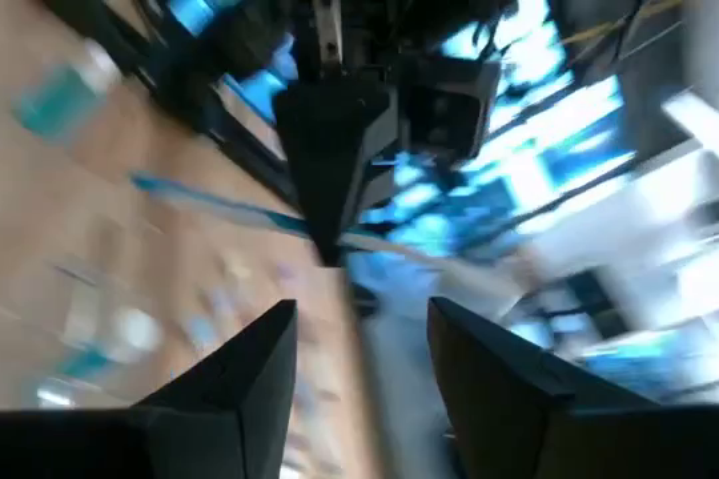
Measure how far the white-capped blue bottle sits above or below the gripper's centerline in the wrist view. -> 3 cm up
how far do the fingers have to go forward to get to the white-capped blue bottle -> 26 cm
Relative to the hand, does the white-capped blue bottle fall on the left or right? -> left
